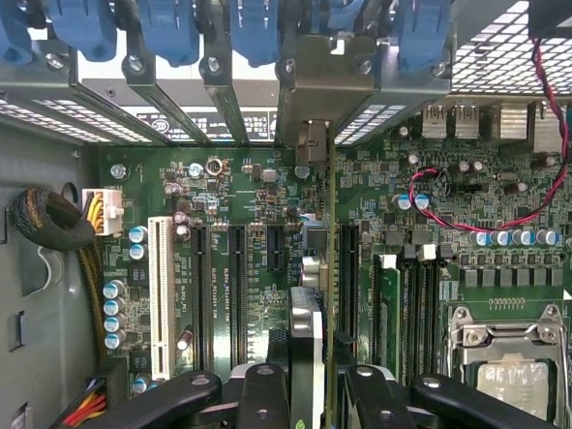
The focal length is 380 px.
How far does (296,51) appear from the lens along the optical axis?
10.1 centimetres

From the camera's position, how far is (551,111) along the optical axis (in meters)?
0.189

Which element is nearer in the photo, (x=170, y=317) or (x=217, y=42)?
(x=217, y=42)

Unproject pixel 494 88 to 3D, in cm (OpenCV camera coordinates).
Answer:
(9.4, -5.7, 17.1)

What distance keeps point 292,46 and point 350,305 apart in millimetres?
153

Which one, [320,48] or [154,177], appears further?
[154,177]

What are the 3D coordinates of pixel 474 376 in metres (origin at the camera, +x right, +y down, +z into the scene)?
(0.109, 0.094, 0.215)

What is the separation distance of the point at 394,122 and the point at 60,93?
0.367 feet

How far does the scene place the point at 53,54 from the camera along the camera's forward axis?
99 millimetres

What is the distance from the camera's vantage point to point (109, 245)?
0.209m

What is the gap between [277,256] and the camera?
0.211 meters

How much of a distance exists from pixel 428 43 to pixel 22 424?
20.1 cm

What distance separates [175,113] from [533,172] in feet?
0.661

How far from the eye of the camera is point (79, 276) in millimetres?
200

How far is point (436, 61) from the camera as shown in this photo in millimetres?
97

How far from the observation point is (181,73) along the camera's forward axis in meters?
0.105

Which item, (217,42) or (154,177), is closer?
(217,42)
